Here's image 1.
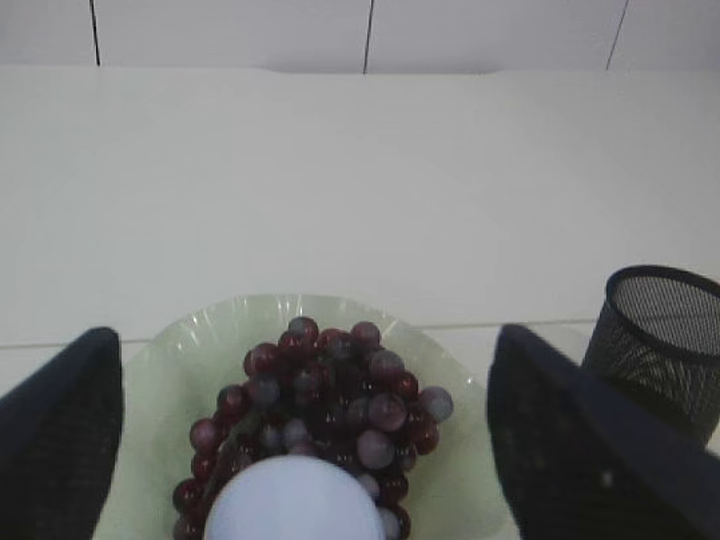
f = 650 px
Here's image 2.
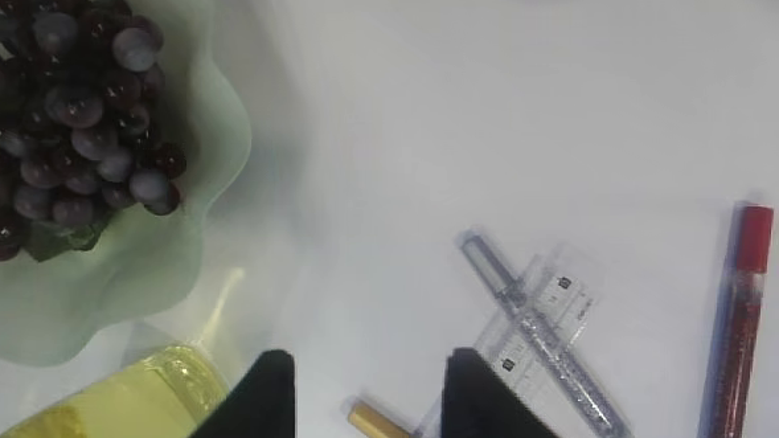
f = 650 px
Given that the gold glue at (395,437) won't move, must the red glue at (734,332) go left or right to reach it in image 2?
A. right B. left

B. left

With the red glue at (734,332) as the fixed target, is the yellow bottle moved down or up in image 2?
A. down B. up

B. up

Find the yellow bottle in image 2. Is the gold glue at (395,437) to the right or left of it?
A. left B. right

B. right

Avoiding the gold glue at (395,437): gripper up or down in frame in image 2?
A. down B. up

B. up

